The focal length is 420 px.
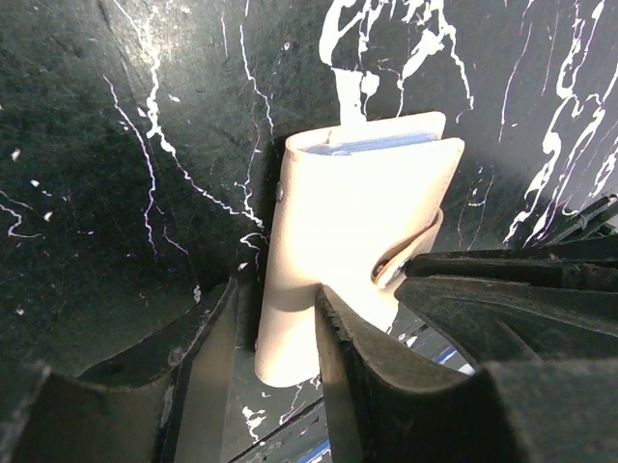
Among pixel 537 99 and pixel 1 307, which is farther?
pixel 537 99

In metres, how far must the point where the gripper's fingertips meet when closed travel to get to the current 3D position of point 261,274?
0.008

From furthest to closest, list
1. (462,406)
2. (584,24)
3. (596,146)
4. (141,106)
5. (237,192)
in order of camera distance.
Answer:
(596,146)
(584,24)
(237,192)
(141,106)
(462,406)

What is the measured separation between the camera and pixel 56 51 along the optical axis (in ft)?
0.26

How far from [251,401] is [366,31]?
16.9cm

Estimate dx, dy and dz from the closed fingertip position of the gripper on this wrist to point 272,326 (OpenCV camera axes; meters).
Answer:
(-0.001, 0.017, 0.010)

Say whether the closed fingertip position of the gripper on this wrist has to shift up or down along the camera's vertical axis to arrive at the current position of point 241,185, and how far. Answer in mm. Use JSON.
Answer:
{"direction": "up", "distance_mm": 33}

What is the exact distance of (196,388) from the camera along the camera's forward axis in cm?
7.5

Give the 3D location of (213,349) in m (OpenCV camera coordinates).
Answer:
(-0.022, 0.027, 0.095)

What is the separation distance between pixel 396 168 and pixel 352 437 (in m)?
0.09

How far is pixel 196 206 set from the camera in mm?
119

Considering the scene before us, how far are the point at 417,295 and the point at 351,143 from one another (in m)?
0.07

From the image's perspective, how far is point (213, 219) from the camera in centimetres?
12.6

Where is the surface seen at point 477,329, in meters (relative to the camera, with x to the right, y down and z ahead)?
(0.059, 0.035, 0.151)

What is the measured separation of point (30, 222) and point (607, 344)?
0.511 feet

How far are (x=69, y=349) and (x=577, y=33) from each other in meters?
0.24

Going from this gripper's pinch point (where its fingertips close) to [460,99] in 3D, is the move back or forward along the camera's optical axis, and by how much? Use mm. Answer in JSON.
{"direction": "forward", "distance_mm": 20}

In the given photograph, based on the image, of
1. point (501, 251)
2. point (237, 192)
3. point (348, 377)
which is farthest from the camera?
point (501, 251)

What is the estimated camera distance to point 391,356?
0.08 meters

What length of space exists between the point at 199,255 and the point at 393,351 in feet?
0.23

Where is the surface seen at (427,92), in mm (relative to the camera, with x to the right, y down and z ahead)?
(42, -50, 154)

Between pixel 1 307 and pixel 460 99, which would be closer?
pixel 1 307

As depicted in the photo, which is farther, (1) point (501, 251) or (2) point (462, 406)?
(1) point (501, 251)

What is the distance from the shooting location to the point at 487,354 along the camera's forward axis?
0.503 feet

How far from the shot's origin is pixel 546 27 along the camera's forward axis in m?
0.18

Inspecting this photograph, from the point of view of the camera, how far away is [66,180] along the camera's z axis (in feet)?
0.30

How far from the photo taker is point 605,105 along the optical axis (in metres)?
0.26
